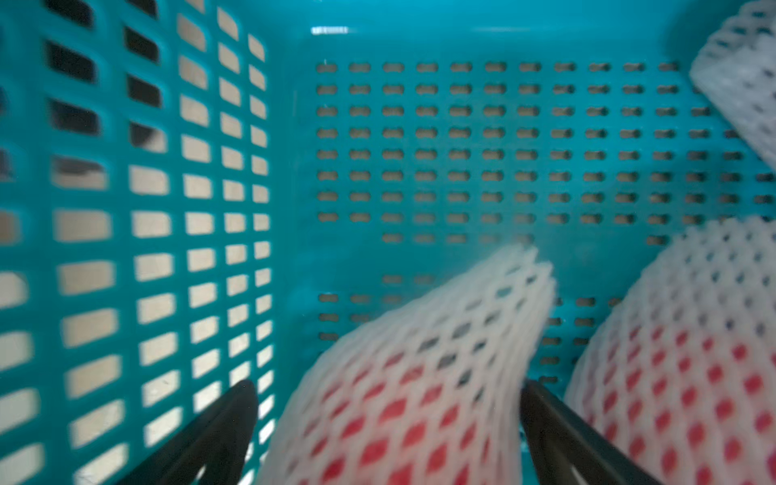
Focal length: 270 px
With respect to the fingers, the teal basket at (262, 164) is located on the left.
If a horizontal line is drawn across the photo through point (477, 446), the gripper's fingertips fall above it.
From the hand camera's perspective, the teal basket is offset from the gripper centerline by 6.5cm up.
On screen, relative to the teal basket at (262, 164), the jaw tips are lower.
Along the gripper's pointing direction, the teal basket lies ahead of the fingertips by 4.9cm.
